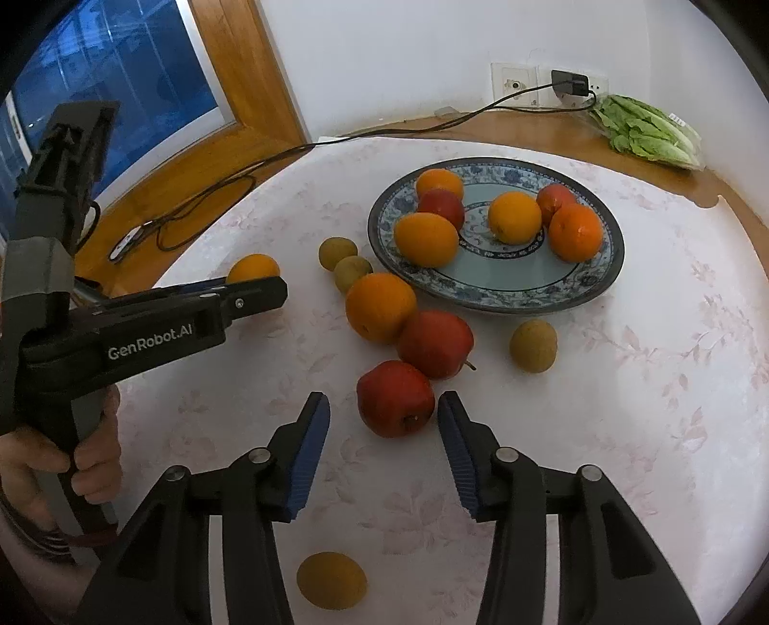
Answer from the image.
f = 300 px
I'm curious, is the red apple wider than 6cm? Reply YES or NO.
NO.
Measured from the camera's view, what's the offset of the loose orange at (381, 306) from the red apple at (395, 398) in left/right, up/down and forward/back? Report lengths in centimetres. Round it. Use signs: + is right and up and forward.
[-1, +4, +2]
